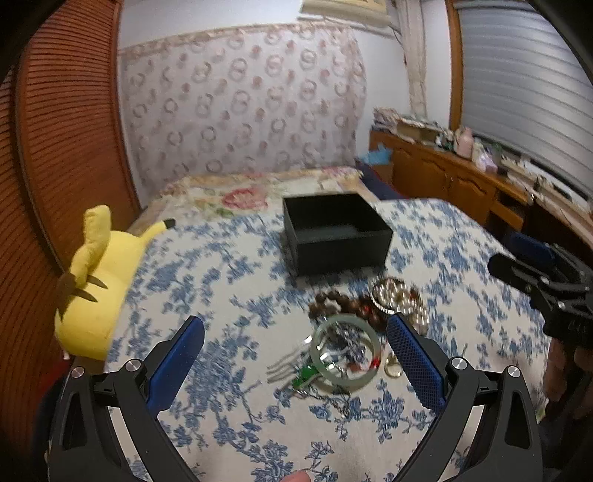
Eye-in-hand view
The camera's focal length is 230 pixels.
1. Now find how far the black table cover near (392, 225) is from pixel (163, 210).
No black table cover in view, so I can't say.
